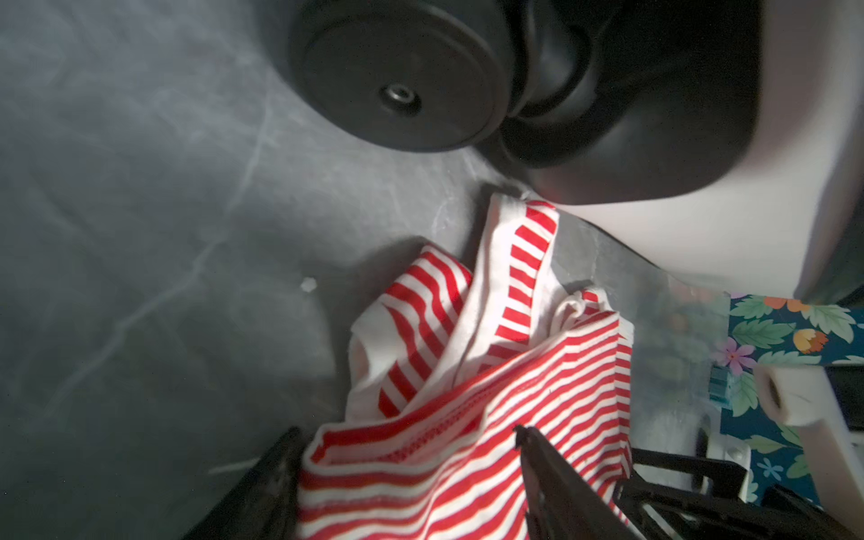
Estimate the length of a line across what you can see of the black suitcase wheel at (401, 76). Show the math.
True size: about 6.0 cm
Endpoints: (289, 76), (513, 76)
Size in the image = 513 - 289 = 224 px
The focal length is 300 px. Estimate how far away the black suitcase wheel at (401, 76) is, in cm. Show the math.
Distance from the camera = focal length * true size / size in the image = 300 * 6.0 / 224 = 8.0 cm
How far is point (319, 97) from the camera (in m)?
0.086
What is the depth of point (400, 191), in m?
0.110
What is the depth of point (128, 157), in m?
0.068
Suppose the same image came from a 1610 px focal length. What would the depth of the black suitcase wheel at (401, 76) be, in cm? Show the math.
Distance from the camera = focal length * true size / size in the image = 1610 * 6.0 / 224 = 43.1 cm
